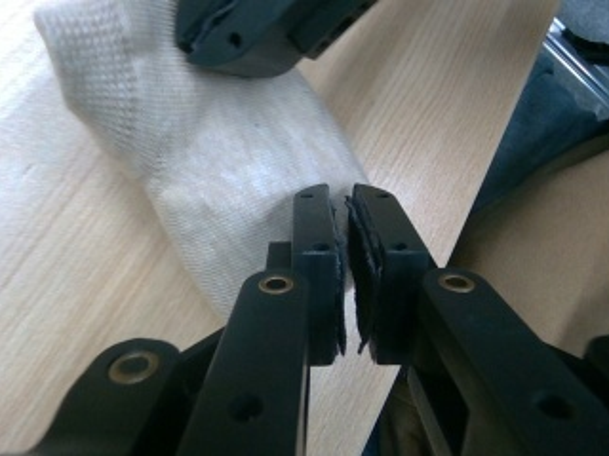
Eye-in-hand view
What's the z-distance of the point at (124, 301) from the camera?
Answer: 4.4 inches
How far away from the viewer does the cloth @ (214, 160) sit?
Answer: 3.4 inches
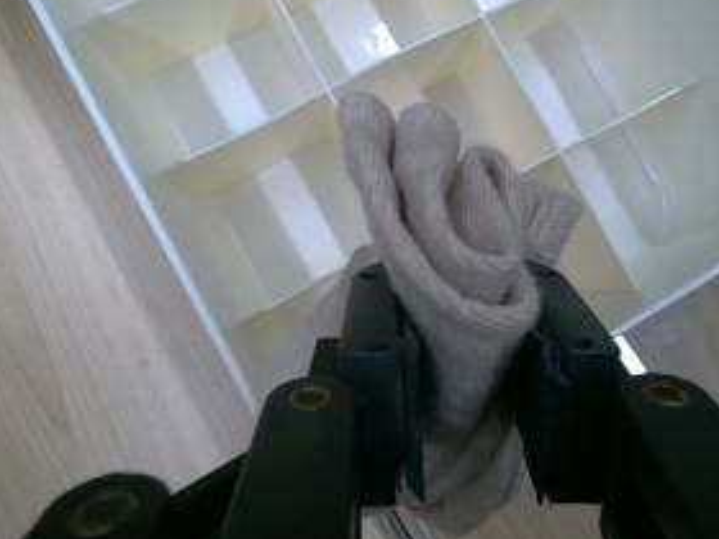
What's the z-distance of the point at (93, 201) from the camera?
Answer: 9.5 inches
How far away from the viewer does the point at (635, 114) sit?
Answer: 9.2 inches
